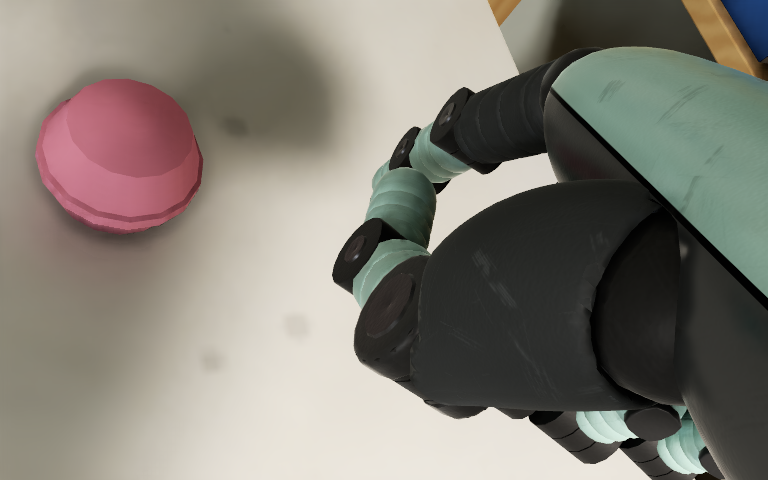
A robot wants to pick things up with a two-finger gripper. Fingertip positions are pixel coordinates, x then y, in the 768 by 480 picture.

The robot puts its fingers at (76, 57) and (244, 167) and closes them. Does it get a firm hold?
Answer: No

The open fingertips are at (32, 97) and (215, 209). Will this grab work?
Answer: Yes

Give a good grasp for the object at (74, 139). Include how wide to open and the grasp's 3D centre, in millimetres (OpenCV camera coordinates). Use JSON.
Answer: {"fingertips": [[6, 133], [222, 197]], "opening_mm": 87, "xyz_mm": [-110, -30, 289]}

